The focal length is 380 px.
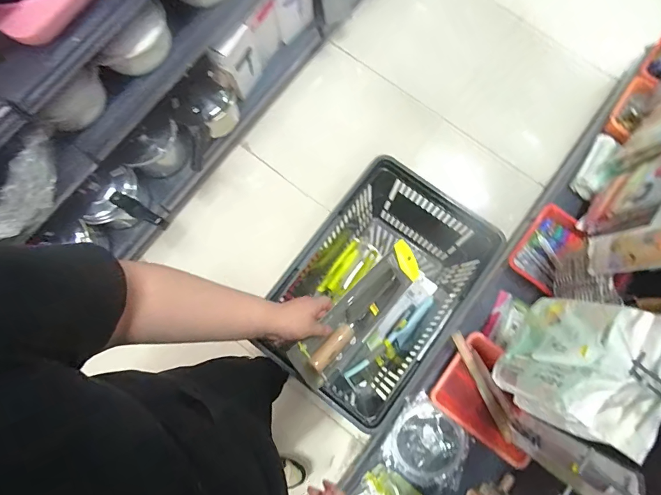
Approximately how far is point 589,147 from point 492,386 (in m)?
0.879

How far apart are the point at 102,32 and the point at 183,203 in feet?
2.354

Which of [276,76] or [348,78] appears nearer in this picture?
[276,76]

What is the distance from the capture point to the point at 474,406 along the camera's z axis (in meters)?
1.193

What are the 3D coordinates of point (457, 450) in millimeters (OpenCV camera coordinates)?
(386, 614, 1150)

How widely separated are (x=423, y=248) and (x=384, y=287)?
0.279 m

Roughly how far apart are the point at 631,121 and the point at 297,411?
1533mm

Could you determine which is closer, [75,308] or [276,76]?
[75,308]

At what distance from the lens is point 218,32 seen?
42.64 inches

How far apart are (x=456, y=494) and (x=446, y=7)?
1.714 metres

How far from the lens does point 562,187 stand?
4.384ft

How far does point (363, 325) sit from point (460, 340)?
1.779 feet

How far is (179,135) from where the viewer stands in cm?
124.1

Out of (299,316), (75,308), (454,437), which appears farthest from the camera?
(454,437)

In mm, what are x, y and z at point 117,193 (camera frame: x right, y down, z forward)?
(-640, -162, 1177)

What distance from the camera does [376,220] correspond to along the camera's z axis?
1005mm

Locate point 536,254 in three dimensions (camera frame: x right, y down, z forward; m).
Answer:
(0.674, 0.022, 1.233)

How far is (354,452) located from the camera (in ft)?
4.187

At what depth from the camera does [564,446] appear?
0.716 metres

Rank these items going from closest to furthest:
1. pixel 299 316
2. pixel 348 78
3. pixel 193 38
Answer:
pixel 299 316 → pixel 193 38 → pixel 348 78

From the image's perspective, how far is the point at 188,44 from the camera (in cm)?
105.1

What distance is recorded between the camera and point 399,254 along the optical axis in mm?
778
